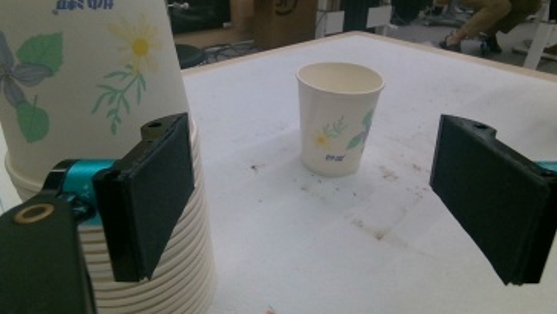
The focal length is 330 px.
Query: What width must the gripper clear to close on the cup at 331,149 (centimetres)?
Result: 5.7 centimetres
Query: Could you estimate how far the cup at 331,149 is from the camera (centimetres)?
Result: 26.7 centimetres
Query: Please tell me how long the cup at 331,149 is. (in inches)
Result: 3.9 inches
